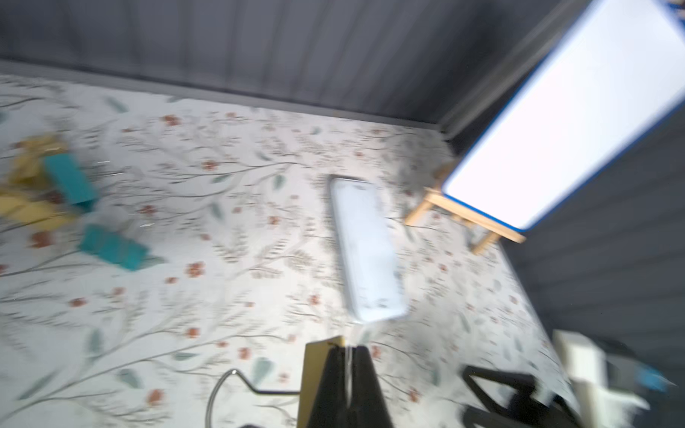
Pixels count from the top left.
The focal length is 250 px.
1. distance camera point (88,44)
Give it in m. Answer in JSON.
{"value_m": 0.310}
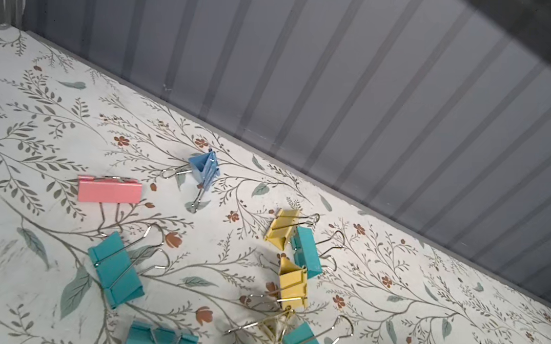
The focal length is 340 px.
2. distance camera the binder clips at (293,282)
Give it in m. Answer in JSON.
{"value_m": 0.311}
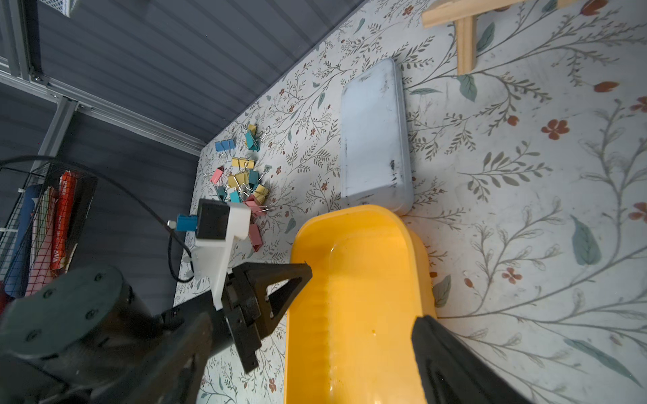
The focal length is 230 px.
3. distance camera the storage box at (368,297)
Give it in m. Answer in JSON.
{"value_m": 0.271}
